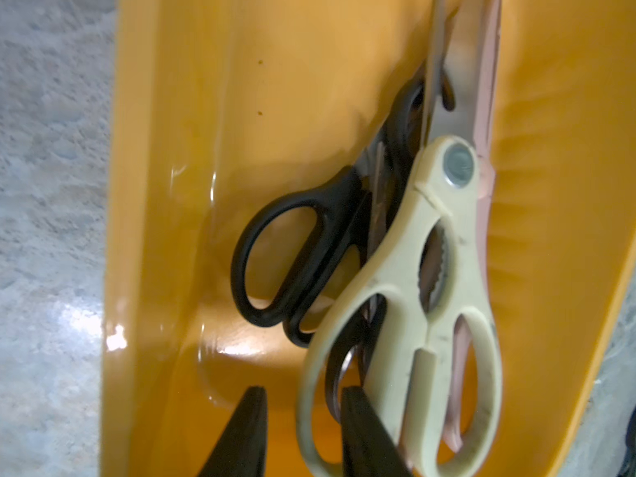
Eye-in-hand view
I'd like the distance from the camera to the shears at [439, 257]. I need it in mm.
105 millimetres
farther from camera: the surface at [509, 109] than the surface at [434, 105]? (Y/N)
Y
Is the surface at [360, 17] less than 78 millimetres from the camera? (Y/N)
N
